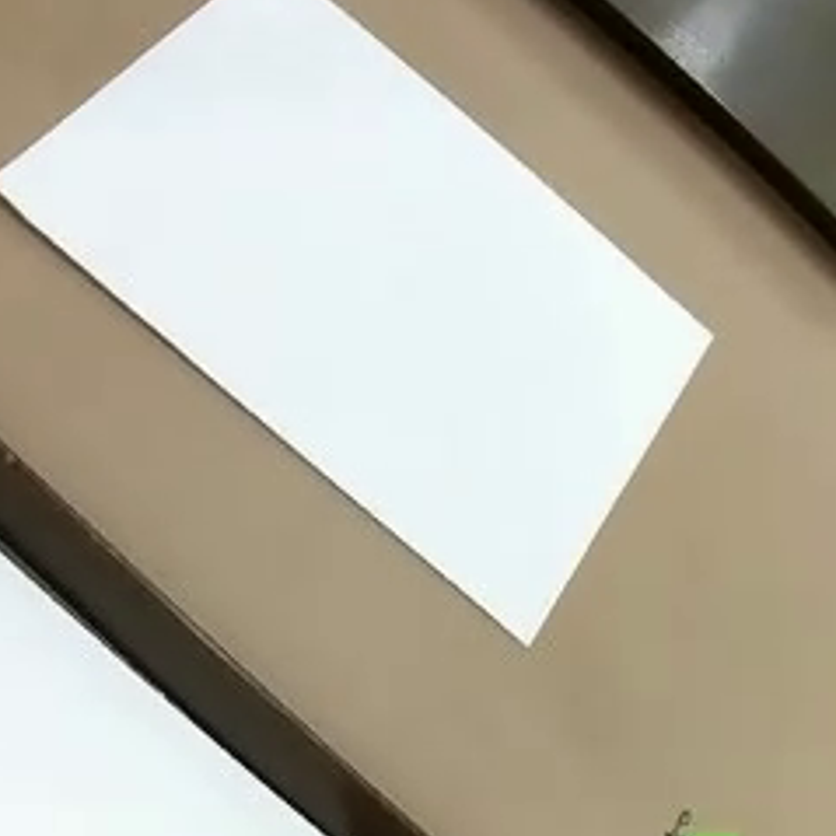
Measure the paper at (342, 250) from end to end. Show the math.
Actual size ≈ 29.4 cm
Edges: (129, 68), (621, 489)
Apparent size = √((621 − 129)² + (489 − 68)²) = 648 px
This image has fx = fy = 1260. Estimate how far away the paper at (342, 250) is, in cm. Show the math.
Distance = focal length × actual size / apparent size = 1260 × 29.4 / 648 = 57.2 cm
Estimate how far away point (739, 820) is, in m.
0.522
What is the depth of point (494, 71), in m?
0.628
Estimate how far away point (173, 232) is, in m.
0.527
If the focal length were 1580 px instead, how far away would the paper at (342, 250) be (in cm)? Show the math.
Distance = focal length × actual size / apparent size = 1580 × 29.4 / 648 = 71.7 cm
